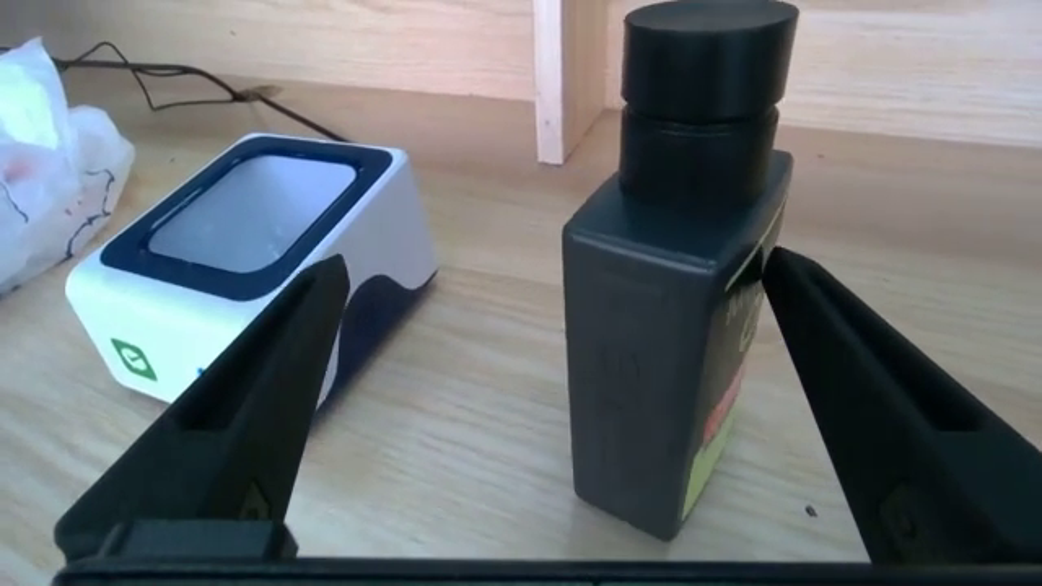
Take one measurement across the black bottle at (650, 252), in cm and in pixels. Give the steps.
Physical size ≈ 4.5 cm
Edge pixels: (563, 231), (759, 280)
Apparent size = √((759 − 563)² + (280 − 231)²) = 202 px
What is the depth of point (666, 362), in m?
0.113
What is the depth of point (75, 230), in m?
0.303
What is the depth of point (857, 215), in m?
0.283
